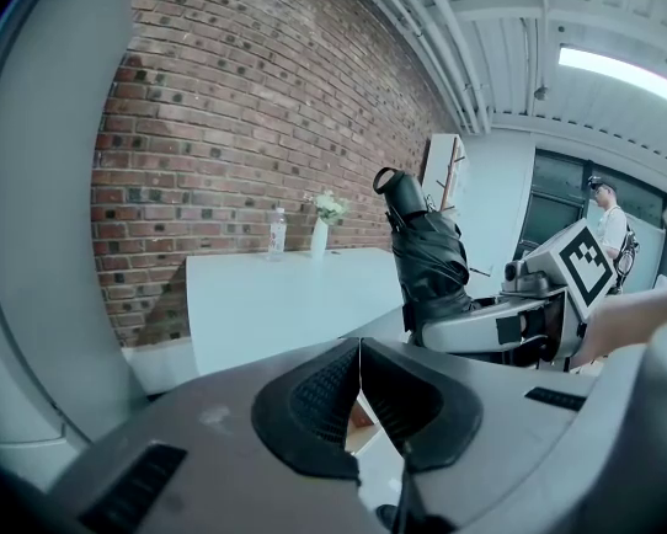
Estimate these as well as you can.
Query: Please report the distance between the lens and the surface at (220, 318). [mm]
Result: The camera is 397 millimeters from the surface at (220, 318).
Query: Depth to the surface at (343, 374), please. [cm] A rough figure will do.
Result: I'd say 9 centimeters.
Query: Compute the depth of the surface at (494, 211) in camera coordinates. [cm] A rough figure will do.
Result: 193 centimeters from the camera.
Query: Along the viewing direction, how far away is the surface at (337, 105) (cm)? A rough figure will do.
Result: It's about 78 centimeters away.
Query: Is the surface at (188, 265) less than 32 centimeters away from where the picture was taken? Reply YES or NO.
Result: NO
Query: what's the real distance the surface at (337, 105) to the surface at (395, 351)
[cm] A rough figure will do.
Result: Close to 113 centimeters.
